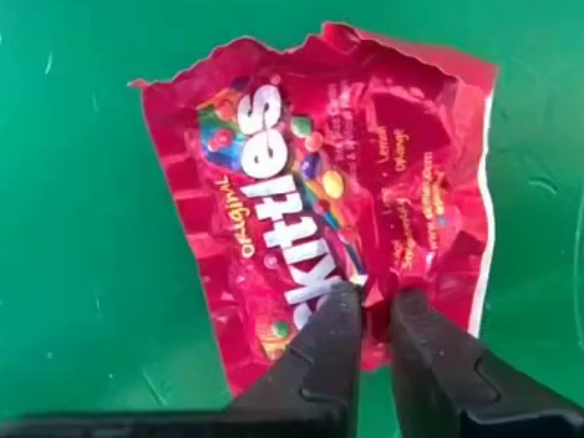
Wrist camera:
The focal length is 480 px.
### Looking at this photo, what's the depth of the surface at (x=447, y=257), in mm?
Roughly 91 mm

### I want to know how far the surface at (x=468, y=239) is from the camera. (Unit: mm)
Roughly 89 mm

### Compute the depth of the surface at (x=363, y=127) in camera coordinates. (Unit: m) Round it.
Roughly 0.09 m

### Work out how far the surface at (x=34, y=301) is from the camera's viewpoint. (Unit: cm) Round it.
Roughly 11 cm

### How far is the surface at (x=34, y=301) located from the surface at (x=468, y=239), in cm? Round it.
Roughly 9 cm

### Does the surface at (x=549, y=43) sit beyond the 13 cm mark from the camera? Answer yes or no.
No

